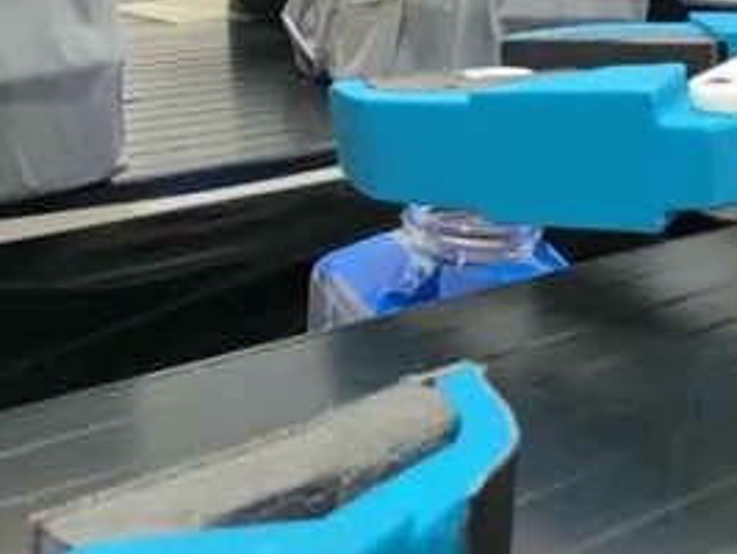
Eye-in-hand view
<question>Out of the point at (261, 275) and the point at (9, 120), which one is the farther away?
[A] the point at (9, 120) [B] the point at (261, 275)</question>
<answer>[B] the point at (261, 275)</answer>
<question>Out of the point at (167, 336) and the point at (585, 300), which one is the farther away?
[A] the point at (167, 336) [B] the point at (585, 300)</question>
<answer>[A] the point at (167, 336)</answer>
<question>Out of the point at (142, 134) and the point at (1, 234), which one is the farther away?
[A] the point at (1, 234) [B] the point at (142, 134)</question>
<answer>[B] the point at (142, 134)</answer>
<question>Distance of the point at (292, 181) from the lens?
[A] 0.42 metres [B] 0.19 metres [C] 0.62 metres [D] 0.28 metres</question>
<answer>[A] 0.42 metres</answer>
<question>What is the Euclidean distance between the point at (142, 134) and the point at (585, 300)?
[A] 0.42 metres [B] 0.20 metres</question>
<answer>[B] 0.20 metres</answer>
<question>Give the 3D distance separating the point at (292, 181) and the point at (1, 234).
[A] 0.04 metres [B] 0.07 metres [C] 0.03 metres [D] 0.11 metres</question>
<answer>[D] 0.11 metres</answer>
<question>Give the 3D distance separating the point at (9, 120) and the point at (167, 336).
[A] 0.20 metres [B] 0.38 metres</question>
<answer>[B] 0.38 metres</answer>
